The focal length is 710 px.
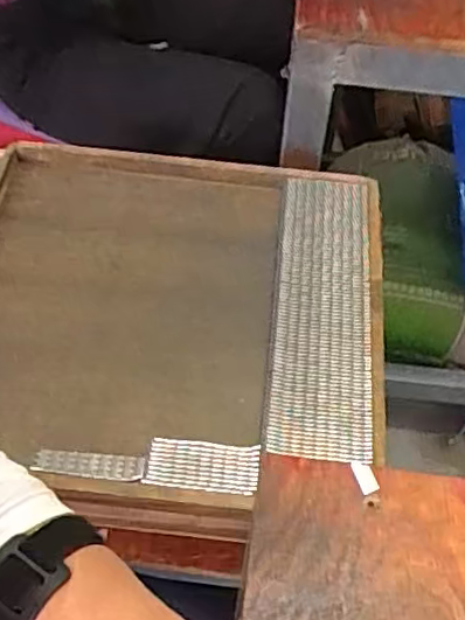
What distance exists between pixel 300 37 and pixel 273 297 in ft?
0.922

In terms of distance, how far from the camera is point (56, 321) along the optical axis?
0.649 meters

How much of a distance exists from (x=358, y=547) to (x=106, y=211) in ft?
1.589

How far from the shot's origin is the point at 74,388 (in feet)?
1.964

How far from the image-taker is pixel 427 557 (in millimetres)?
371

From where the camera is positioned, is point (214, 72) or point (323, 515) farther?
point (214, 72)

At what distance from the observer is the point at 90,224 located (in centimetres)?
74.0

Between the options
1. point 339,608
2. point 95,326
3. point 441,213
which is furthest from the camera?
point 441,213

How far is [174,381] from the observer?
0.609 m

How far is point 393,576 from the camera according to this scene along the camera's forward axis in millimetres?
363

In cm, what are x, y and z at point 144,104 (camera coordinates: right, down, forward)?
(-11.9, -27.4, 99.0)

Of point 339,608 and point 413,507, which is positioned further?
point 413,507

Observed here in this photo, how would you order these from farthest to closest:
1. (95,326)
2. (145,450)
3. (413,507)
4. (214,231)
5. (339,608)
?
(214,231), (95,326), (145,450), (413,507), (339,608)

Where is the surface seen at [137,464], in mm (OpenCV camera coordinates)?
(-76, 123, 553)

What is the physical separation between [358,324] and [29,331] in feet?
0.971

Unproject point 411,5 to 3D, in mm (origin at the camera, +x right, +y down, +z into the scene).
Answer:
(194, -326, 805)

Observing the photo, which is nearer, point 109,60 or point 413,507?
point 413,507

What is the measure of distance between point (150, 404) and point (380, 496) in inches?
9.98

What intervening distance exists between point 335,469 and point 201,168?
0.458 meters

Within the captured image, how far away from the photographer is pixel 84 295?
26.48 inches

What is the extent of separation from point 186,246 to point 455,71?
1.087 feet

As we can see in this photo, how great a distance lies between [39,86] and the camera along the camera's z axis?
1027mm

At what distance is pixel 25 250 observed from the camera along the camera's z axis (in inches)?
27.60
